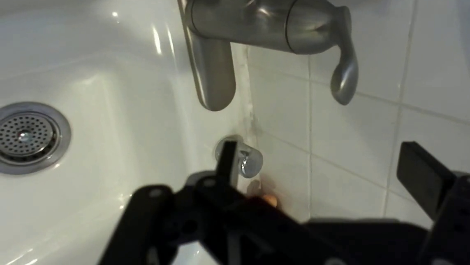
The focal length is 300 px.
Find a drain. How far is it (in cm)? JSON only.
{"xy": [35, 131], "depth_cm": 46.2}
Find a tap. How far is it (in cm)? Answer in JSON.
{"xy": [293, 23], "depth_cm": 25.3}
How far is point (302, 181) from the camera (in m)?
0.463
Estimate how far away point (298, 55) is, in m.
0.371
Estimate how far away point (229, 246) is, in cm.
9.8
